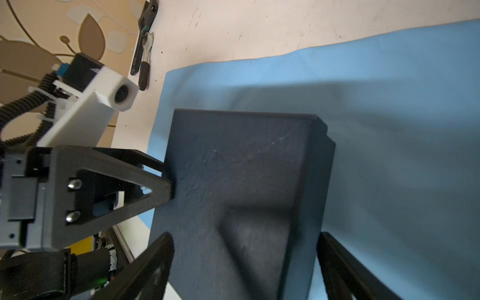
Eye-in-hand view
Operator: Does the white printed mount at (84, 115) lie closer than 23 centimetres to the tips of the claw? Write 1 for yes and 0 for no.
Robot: 1
